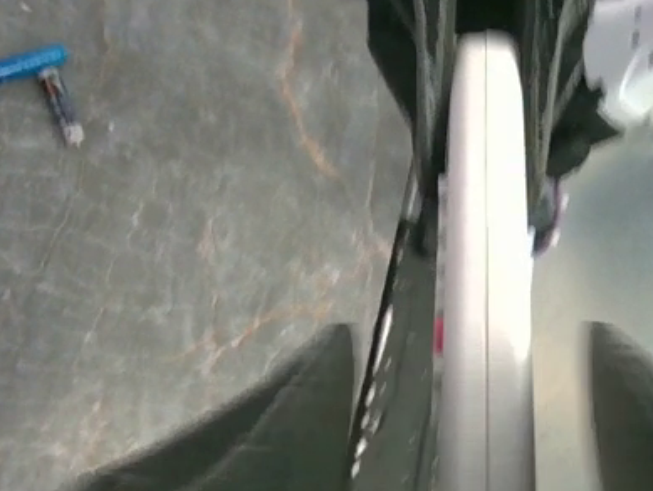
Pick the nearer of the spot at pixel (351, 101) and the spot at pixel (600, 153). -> The spot at pixel (351, 101).
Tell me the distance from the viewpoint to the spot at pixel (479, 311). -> Approximately 11.7cm.
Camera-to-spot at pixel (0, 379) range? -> Approximately 35.9cm.
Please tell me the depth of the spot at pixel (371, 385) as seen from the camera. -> Approximately 46.5cm.
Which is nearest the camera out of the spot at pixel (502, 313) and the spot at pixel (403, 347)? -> The spot at pixel (502, 313).
